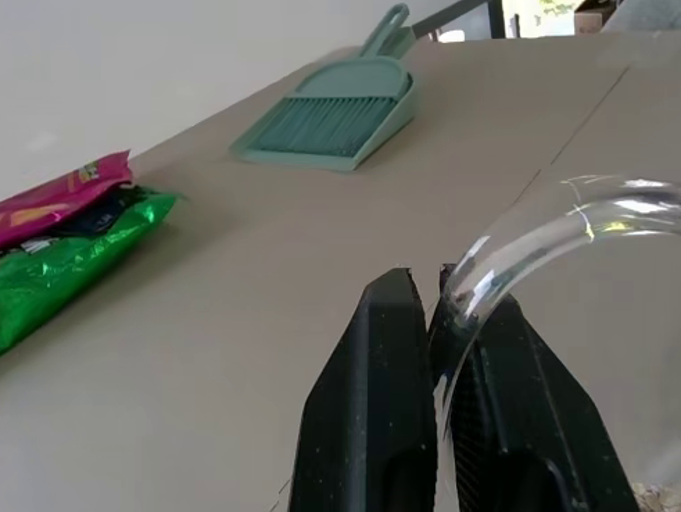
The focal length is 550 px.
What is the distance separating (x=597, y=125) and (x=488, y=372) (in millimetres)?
347

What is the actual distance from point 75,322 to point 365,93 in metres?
0.276

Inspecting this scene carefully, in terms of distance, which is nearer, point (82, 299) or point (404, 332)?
point (404, 332)

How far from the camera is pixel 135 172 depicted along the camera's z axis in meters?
0.527

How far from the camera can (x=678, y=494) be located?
0.143 m

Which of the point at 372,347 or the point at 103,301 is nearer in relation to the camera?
the point at 372,347

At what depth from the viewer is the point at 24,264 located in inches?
12.87

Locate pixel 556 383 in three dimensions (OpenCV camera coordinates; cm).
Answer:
(2.7, 1.6, 6.6)

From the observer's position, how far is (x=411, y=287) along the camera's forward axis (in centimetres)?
7.9

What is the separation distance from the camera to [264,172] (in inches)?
17.48

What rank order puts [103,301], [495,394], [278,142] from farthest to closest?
[278,142] → [103,301] → [495,394]

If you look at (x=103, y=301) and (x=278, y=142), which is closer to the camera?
(x=103, y=301)

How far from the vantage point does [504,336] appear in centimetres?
7.1

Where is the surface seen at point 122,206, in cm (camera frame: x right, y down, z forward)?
(-14.6, -3.4, 37.3)

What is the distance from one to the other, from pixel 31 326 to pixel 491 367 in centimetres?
32.2

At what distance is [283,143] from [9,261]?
0.730ft

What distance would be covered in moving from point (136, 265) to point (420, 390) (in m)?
0.332

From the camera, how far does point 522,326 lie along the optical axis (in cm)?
7.2

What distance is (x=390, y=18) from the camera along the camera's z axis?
0.506 m

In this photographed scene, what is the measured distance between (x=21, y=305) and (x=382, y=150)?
0.847 ft

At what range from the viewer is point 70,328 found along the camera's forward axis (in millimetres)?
319

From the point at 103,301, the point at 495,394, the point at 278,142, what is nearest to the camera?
the point at 495,394

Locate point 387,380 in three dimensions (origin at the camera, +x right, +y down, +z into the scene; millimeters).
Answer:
(6, 15, 64)
